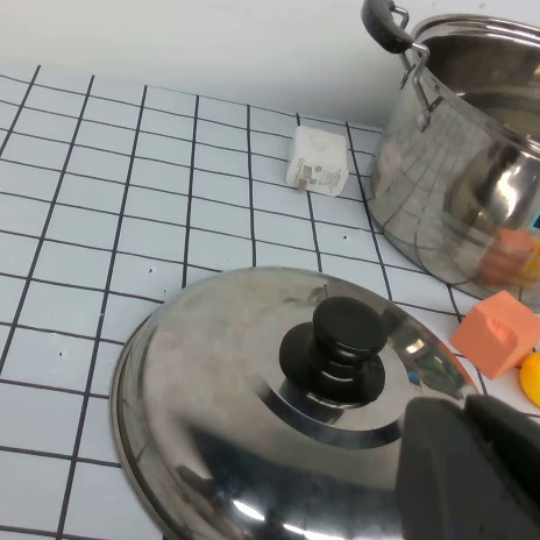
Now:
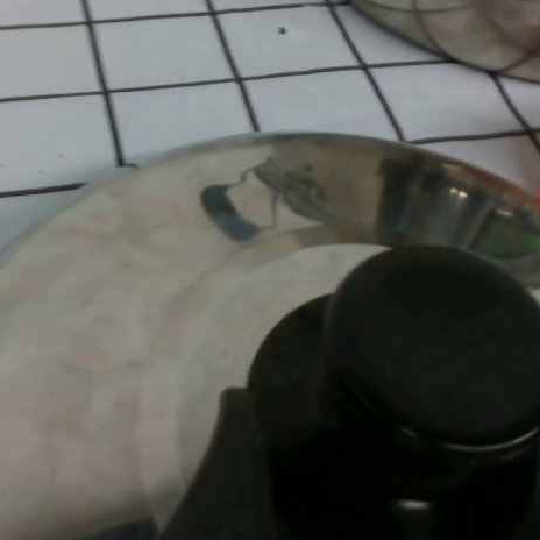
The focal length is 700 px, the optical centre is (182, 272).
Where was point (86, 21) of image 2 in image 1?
[250, 207]
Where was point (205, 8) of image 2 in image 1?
[309, 217]
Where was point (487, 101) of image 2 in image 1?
[441, 296]
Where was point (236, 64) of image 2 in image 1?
[318, 245]
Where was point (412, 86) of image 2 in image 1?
[404, 279]
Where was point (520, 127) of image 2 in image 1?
[454, 312]
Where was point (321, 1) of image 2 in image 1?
[369, 229]
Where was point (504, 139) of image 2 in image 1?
[444, 314]
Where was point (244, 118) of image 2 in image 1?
[316, 268]
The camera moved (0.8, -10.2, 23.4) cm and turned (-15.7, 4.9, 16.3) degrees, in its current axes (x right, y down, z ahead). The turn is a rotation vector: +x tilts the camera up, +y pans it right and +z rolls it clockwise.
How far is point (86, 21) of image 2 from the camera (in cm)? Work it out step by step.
Match in image 1: (250, 207)
Lens distortion: small
With the camera's turn undone = (250, 207) rotated by (15.7, -4.9, -16.3) degrees = (142, -3)
Shift in x = 142 − 86 = 56 px
Pixels from centre = 142 − 182 = -40 px
Depth = (focal length × move right − pixels from centre × move ahead) ÷ shift = (700 × 0.8 − (-40) × 23.4) ÷ 56 = (560 − (-936)) ÷ 56 = 1496 ÷ 56 = 26.7 cm
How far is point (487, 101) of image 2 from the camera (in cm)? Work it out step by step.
Match in image 1: (441, 296)
Lens distortion: small
With the camera's turn undone = (441, 296) rotated by (15.7, -4.9, -16.3) degrees = (353, 38)
Shift in x = 353 − 487 = -134 px
Pixels from centre = 353 − 182 = 171 px
Depth = (focal length × move right − pixels from centre × move ahead) ÷ shift = (700 × 0.8 − 171 × 23.4) ÷ (-134) = (560 − 4001.4) ÷ (-134) = -3441.4 ÷ (-134) = 25.7 cm
